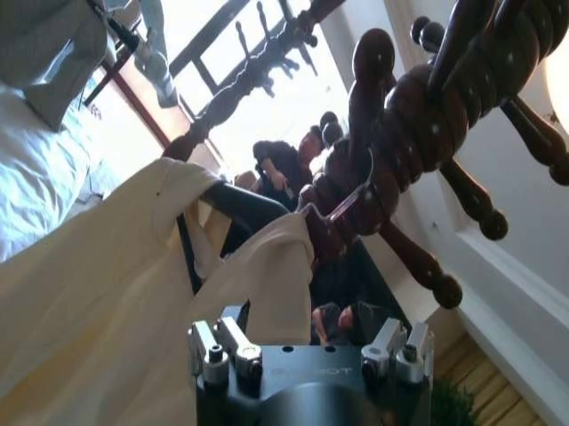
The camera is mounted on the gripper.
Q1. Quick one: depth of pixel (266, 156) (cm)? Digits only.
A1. 217.9

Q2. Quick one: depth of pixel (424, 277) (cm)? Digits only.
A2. 32.1

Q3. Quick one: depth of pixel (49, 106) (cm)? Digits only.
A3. 106.3

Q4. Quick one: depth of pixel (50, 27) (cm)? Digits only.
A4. 101.5

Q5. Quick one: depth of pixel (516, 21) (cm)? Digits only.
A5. 29.5

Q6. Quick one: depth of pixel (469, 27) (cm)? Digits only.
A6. 23.7

